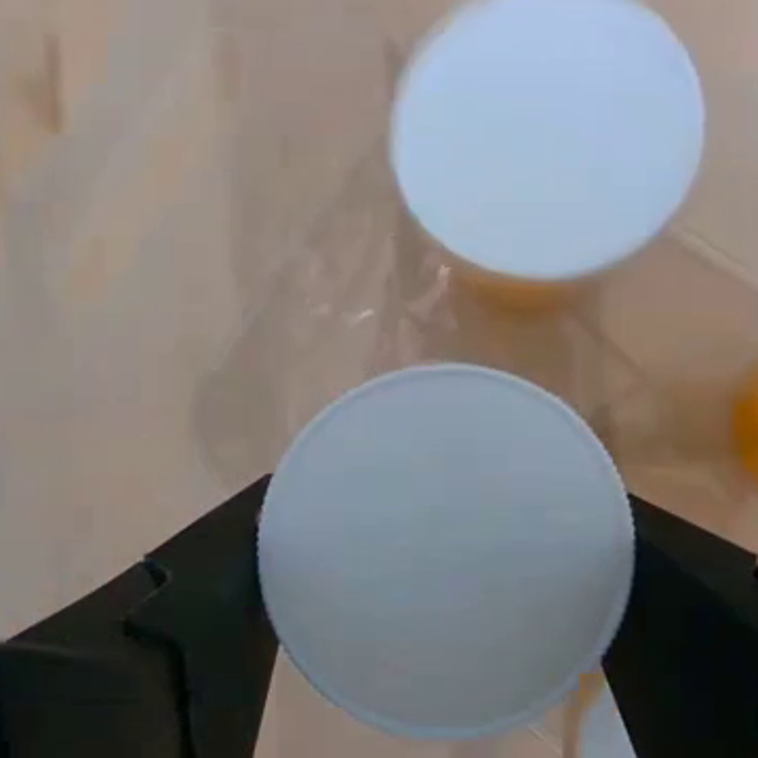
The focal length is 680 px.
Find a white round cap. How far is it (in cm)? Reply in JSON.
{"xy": [548, 118], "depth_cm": 9.9}
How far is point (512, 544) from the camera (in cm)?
9.1
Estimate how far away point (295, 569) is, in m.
0.092
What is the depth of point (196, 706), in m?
0.064
